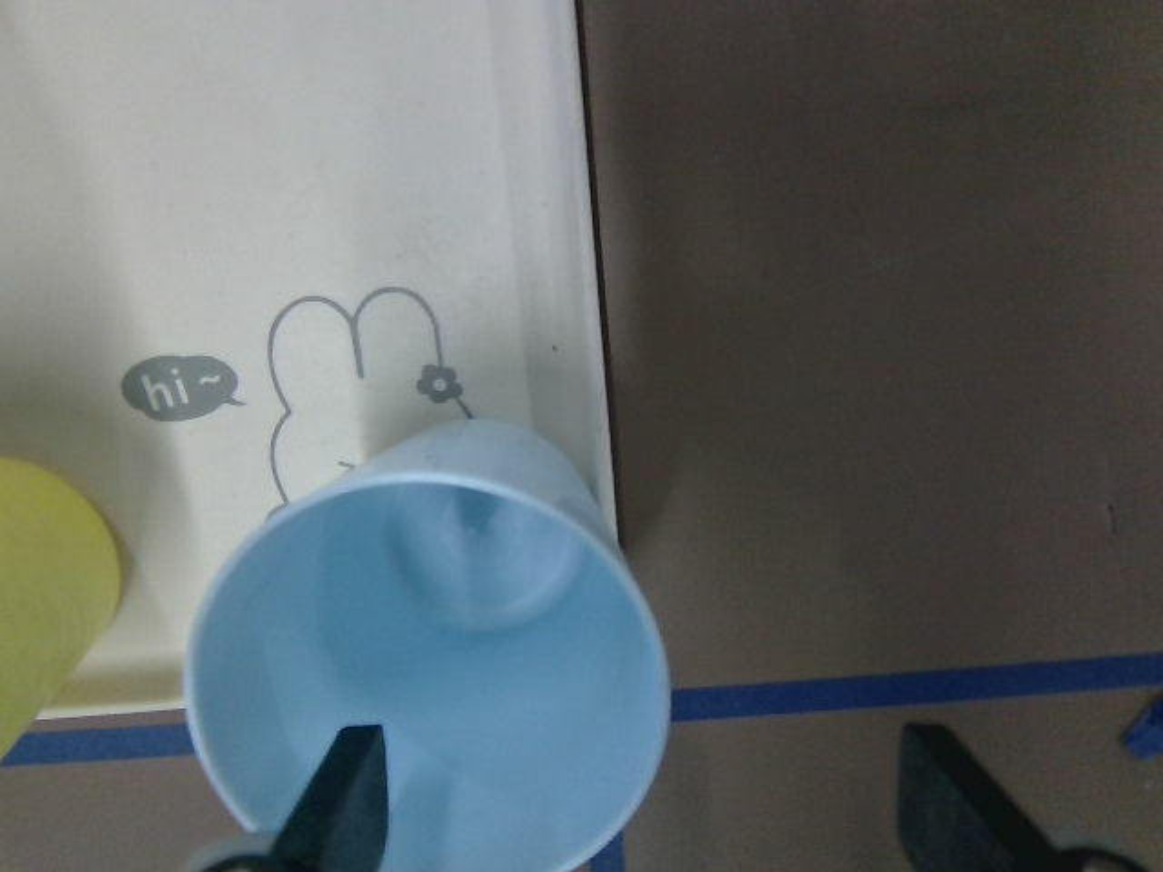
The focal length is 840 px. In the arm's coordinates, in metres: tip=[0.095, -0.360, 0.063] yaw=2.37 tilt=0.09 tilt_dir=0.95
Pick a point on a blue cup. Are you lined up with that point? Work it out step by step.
Blue cup: pixel (446, 598)
Going straight down, the gripper lands at: (631, 609)
Gap right in the picture ≈ -0.048 m
Gap up in the picture ≈ 0.006 m
Picture right, in the arm's axes = (cos(yaw), sin(yaw)) = (cos(2.37), sin(2.37)) = (-0.717, 0.697)
Picture up, in the arm's axes = (-sin(yaw), cos(yaw)) = (-0.697, -0.717)
Move = gap right * picture right + gap up * picture up = -0.048 * (-0.717, 0.697) + 0.006 * (-0.697, -0.717) = (0.030, -0.038) m
Goal = tip + move = (0.095, -0.360) + (0.030, -0.038) = (0.125, -0.398) m
Length of the move = sqrt(0.030^2 + (-0.038)^2) = 0.048 m
Lined up (within 0.02 m)? 0.048 >= 0.02, so no
